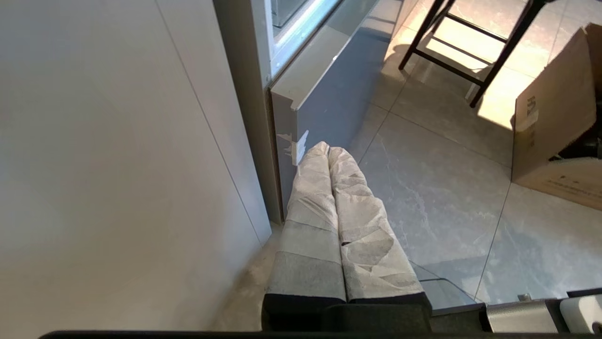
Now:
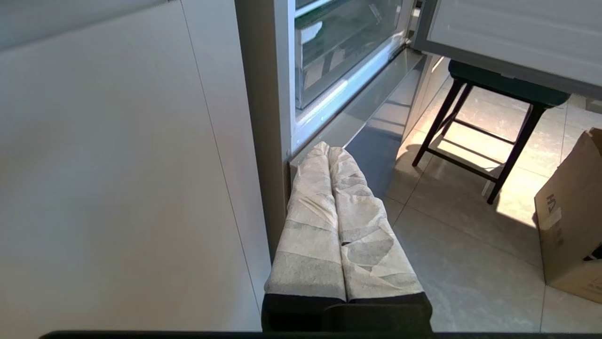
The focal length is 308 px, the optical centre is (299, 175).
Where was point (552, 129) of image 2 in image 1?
[548, 22]
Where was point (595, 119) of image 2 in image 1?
[595, 8]
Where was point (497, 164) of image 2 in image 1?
[486, 64]
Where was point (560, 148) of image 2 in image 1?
[552, 44]
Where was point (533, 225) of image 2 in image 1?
[510, 127]
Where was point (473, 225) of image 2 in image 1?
[454, 130]
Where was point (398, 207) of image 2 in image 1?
[382, 114]
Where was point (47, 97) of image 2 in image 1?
out of view
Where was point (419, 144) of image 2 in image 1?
[407, 44]
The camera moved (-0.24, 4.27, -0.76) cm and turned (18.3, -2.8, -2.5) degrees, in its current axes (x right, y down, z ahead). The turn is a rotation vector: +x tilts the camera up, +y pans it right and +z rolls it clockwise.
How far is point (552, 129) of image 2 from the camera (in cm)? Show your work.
Same point in image 1: (548, 22)
Lens distortion: small
Corrected for the turn = (548, 22) rotated by (-18.3, 2.8, 2.5) degrees = (553, 138)
Parallax in y = 138 - 129 = 9 px, too small to triangulate
Depth ≈ 183.6 cm
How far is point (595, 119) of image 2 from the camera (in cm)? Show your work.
Same point in image 1: (595, 8)
Lens distortion: small
Corrected for the turn = (595, 8) rotated by (-18.3, 2.8, 2.5) degrees = (596, 127)
Parallax in y = 127 - 119 = 8 px, too small to triangulate
Depth ≈ 190.6 cm
